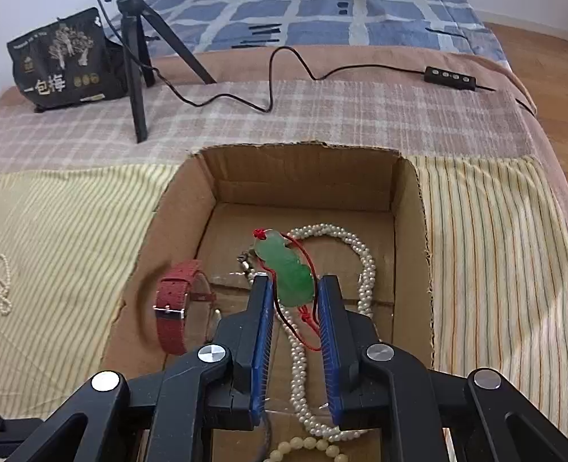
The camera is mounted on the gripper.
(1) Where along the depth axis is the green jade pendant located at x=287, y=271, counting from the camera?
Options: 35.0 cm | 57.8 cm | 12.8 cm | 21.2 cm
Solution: 12.8 cm
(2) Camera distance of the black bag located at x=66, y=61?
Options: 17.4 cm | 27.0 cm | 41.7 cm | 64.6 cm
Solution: 41.7 cm
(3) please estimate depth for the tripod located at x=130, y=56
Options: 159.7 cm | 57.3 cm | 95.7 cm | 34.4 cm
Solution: 34.4 cm
